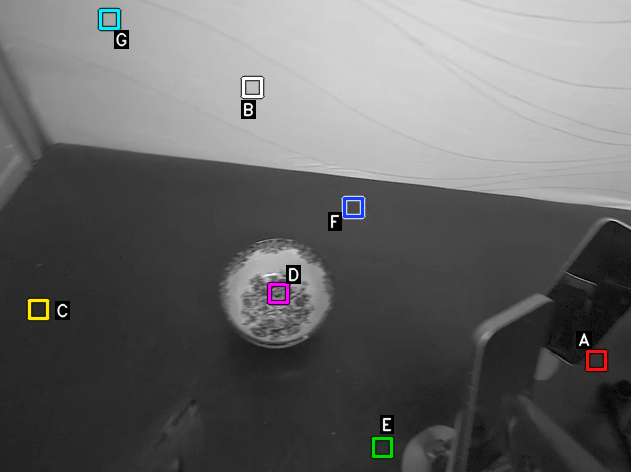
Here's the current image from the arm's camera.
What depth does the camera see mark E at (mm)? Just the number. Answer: 322
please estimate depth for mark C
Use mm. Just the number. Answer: 374
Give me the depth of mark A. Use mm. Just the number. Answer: 402
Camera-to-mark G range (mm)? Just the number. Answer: 419
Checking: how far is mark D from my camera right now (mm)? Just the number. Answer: 400
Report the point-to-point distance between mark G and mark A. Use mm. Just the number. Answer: 725
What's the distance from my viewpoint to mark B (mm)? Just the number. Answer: 475
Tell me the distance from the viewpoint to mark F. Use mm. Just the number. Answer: 522
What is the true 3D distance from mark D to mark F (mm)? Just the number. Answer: 191
